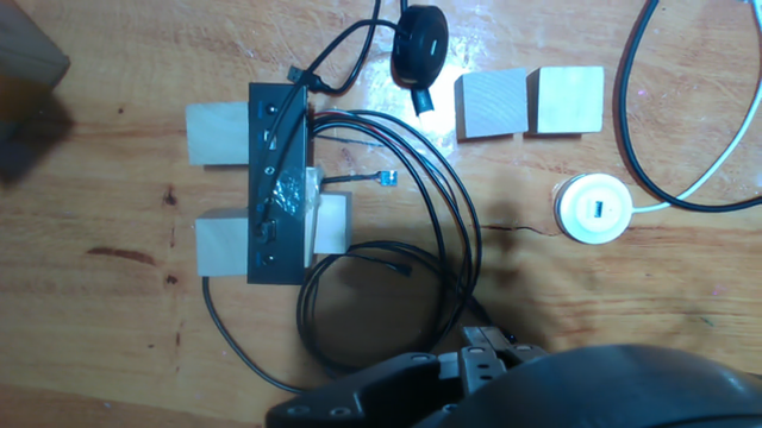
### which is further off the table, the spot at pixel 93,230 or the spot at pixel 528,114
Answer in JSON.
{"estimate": "spot at pixel 528,114"}

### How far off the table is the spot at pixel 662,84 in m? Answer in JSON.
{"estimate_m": 0.000}

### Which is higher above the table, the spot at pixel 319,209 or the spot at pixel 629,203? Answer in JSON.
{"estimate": "spot at pixel 319,209"}

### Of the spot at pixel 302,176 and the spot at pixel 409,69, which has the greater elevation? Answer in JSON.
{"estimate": "spot at pixel 302,176"}

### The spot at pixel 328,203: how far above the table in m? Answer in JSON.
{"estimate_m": 0.049}

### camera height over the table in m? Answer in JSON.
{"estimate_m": 0.473}

